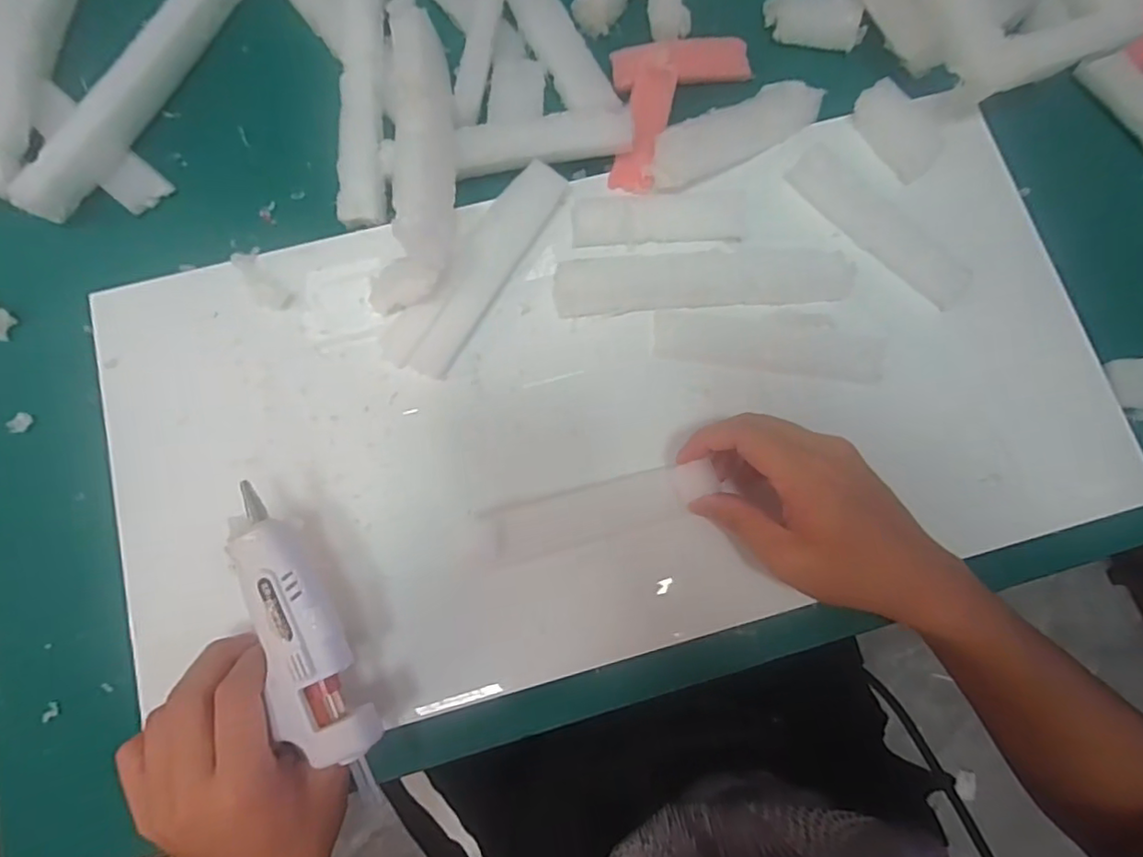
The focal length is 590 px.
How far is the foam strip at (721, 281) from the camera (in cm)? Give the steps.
Opposite edges: (554, 289), (853, 271)
Real size ≈ 18.8 cm
Size in pixels = √((853 − 554)² + (289 − 271)²) = 300 px
Distance from the camera = focal length × real size ÷ size in pixels = 590 × 18.8 ÷ 300 = 37.0 cm
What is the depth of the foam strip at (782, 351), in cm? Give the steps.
Opposite edges: (653, 327), (883, 352)
Real size ≈ 14.6 cm
Size in pixels = √((883 − 653)² + (352 − 327)²) = 231 px
Distance from the camera = focal length × real size ÷ size in pixels = 590 × 14.6 ÷ 231 = 37.3 cm
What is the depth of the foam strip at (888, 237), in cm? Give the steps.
Opposite edges: (799, 158), (960, 296)
Real size ≈ 13.4 cm
Size in pixels = √((960 − 799)² + (296 − 158)²) = 212 px
Distance from the camera = focal length × real size ÷ size in pixels = 590 × 13.4 ÷ 212 = 37.3 cm
